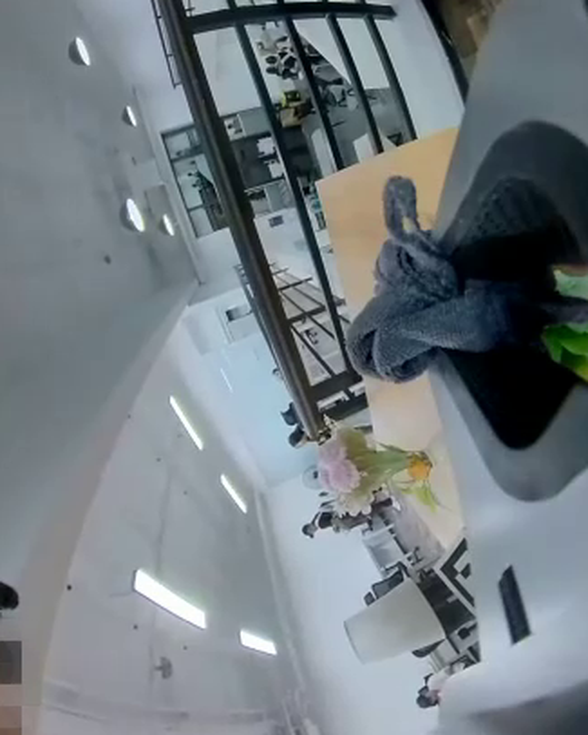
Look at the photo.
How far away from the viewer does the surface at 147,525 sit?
Depth: 3.37m.
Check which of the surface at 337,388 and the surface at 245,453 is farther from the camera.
It would be the surface at 245,453.
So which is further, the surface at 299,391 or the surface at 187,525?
The surface at 187,525 is farther.
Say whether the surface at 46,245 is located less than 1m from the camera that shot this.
No.
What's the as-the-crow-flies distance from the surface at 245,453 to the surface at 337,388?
Roughly 5.77m.
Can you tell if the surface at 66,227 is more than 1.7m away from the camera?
Yes.
